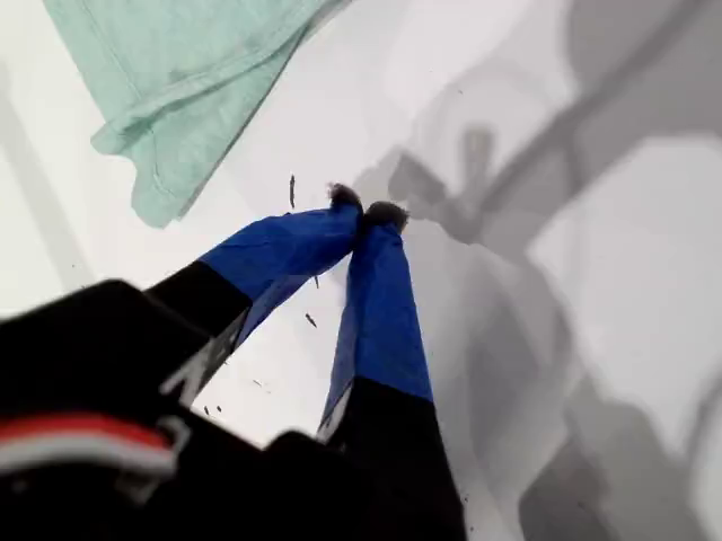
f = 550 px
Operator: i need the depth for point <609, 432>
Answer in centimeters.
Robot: Point <609, 432> sits about 15.9 cm away.
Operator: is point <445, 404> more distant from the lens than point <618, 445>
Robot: yes
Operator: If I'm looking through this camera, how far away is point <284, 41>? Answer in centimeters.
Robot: That's 20.2 cm.
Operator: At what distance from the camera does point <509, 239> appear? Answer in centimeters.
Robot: About 16.6 cm from the camera.
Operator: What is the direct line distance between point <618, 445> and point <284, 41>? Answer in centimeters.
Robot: Looks like 17.3 cm.
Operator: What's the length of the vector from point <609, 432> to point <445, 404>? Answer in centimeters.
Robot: About 5.2 cm, straight-line.
